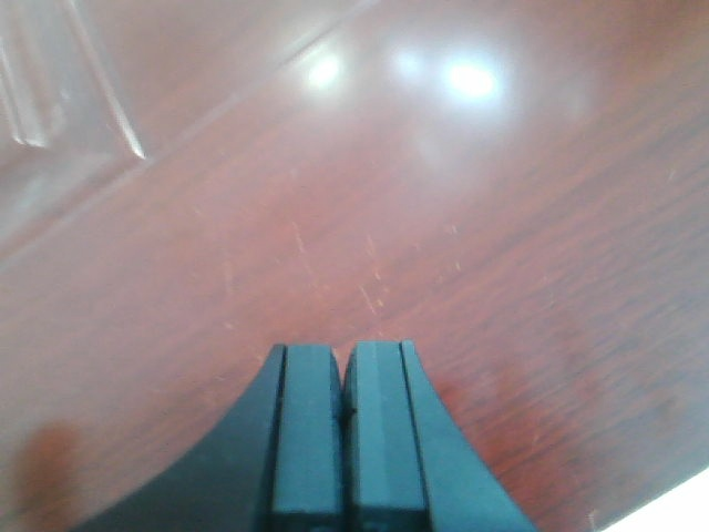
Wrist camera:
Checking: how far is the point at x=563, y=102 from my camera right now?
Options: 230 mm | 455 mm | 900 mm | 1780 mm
230 mm

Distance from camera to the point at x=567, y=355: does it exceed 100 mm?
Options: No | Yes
Yes

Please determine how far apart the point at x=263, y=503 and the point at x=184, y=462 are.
14 mm

